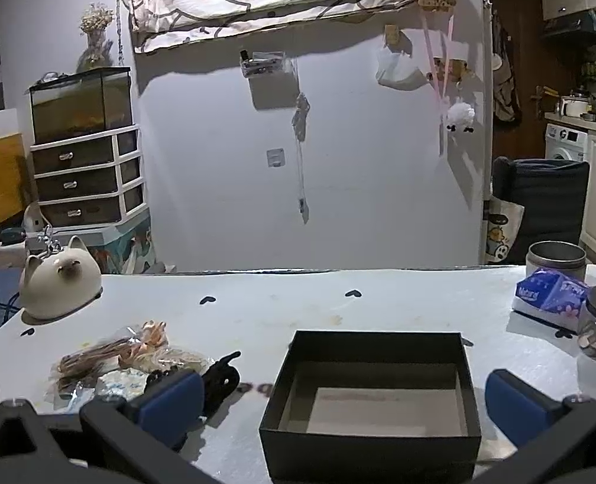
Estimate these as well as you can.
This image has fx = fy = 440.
the spot at [292, 47] camera depth (m):
1.3
depth reading for the spot at [84, 214] (m):
1.3
the spot at [33, 41] distance from viewpoint (m):
1.3
the spot at [304, 418] vs the spot at [589, 431] depth delta (m):
0.4
camera depth of the spot at [426, 2] (m):
1.1
